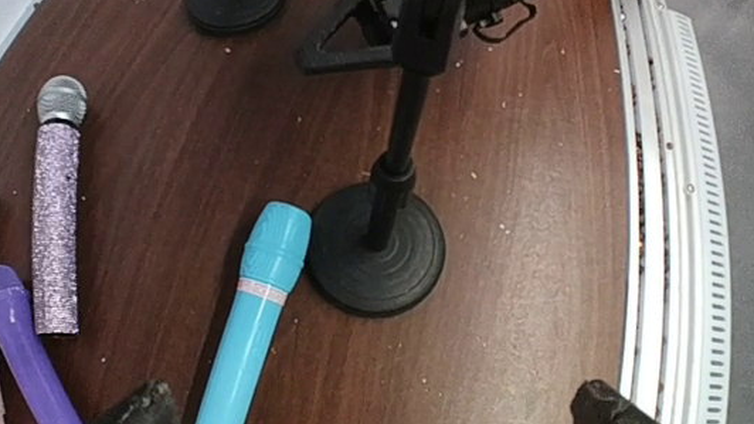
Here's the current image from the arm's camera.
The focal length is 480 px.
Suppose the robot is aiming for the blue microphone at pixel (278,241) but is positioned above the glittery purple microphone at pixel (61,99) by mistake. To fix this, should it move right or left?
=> right
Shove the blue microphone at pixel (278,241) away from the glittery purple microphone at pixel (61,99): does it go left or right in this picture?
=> right
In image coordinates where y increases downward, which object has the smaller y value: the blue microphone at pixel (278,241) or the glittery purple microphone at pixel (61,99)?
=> the glittery purple microphone
